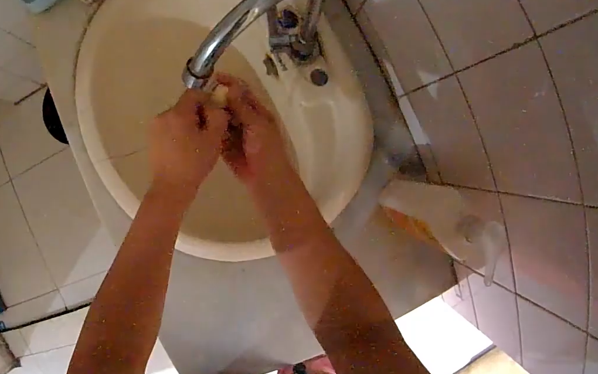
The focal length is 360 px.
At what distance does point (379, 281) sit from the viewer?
0.609 m

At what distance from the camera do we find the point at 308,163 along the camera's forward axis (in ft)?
1.885

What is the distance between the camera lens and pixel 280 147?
0.390 meters

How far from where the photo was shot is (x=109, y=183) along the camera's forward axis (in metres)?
0.535

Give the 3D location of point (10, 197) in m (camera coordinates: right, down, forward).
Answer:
(-1.145, 0.065, 1.116)

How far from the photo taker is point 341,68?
1.777 ft

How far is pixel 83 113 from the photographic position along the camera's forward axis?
51.5cm

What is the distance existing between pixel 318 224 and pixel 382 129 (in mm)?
259

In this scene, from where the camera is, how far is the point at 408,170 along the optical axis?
1.942 feet

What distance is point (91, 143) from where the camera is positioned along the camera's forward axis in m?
0.523

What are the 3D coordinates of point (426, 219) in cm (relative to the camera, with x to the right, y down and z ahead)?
(22.3, 5.6, 59.9)

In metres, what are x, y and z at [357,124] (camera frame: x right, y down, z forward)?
(0.094, -0.095, 0.558)

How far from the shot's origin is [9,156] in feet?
3.623

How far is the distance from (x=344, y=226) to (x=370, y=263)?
0.083 metres
